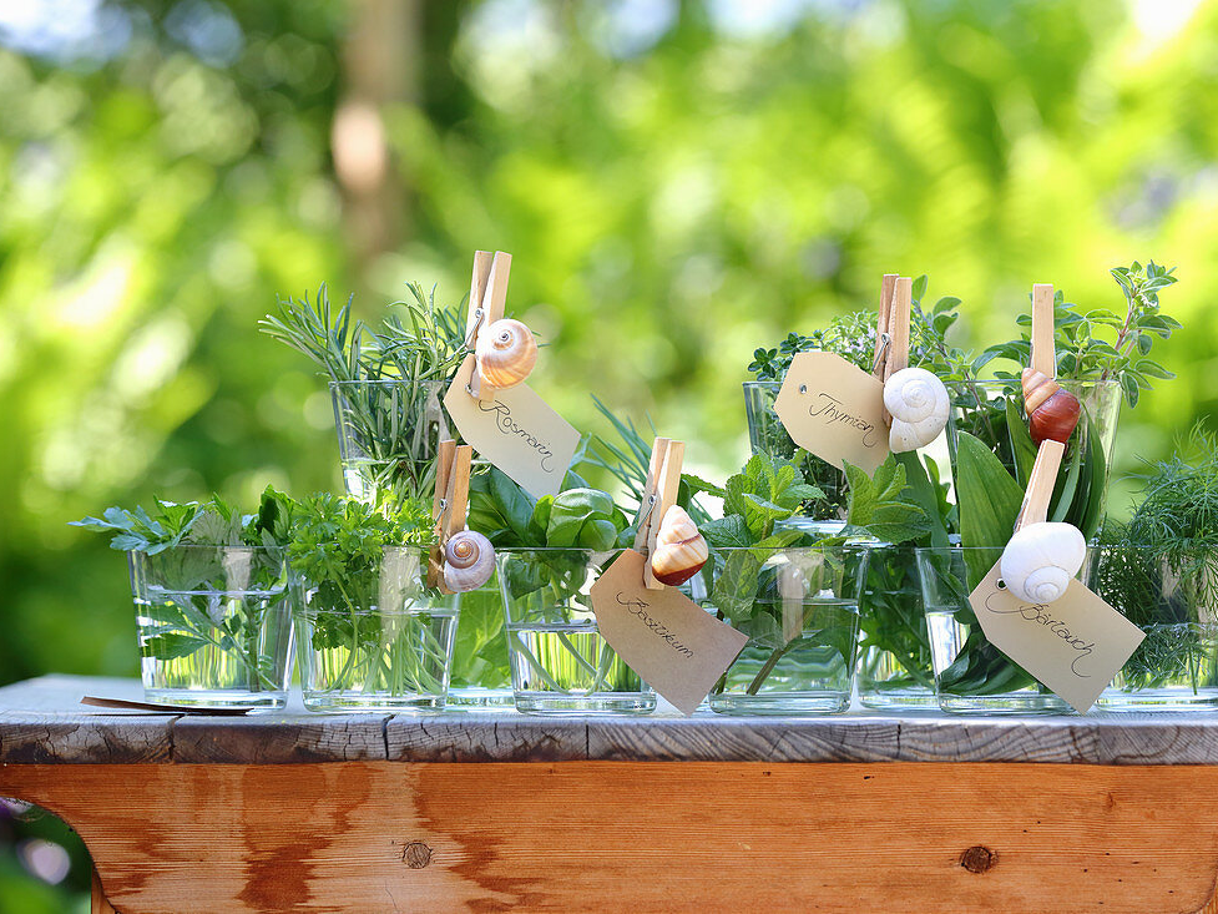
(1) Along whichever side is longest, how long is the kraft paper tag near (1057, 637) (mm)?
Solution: My estimate is 73 millimeters.
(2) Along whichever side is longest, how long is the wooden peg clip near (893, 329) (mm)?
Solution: My estimate is 70 millimeters.
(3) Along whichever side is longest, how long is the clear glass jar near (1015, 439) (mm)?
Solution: My estimate is 85 millimeters.
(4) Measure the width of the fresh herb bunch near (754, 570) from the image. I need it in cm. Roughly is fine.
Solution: Looks like 10 centimeters.
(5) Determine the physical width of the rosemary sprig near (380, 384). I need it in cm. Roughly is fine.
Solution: I'd say 7 centimeters.
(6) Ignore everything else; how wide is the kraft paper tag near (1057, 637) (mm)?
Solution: 47 millimeters
